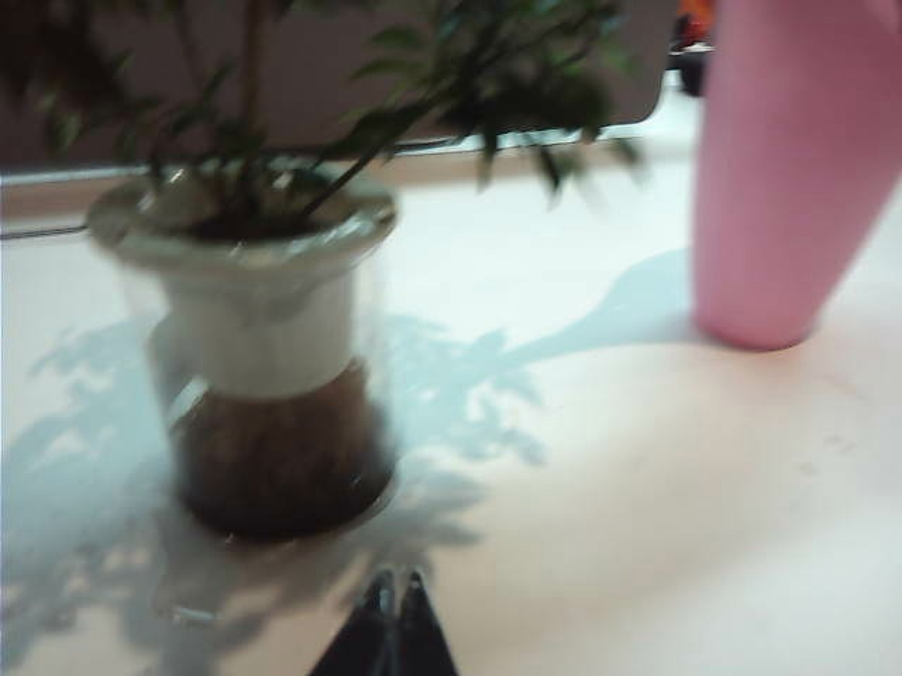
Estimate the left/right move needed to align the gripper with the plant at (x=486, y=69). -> Just about 0.015 metres to the right.
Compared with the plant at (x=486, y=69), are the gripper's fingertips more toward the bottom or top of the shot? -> The gripper's fingertips are nearer the bottom of the shot than the plant at (x=486, y=69).
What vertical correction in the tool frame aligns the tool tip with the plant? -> Estimate: 0.055 metres up.
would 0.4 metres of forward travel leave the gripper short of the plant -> no
